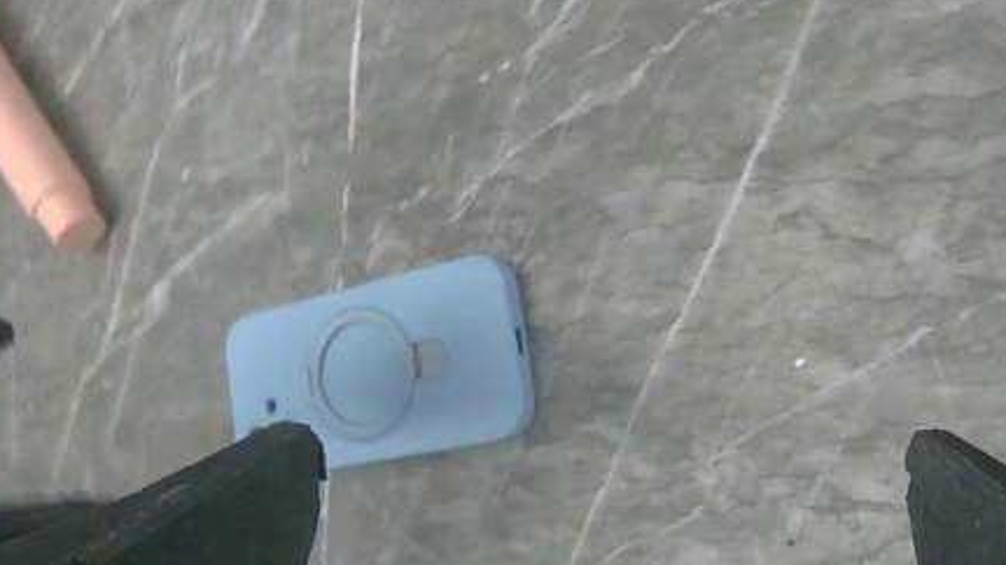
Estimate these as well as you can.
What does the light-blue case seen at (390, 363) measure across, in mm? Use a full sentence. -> The estimated width of the light-blue case seen at (390, 363) is 74 millimetres.
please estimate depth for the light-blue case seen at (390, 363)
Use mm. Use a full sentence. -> In camera coordinates, the light-blue case seen at (390, 363) has a depth of 423 millimetres.
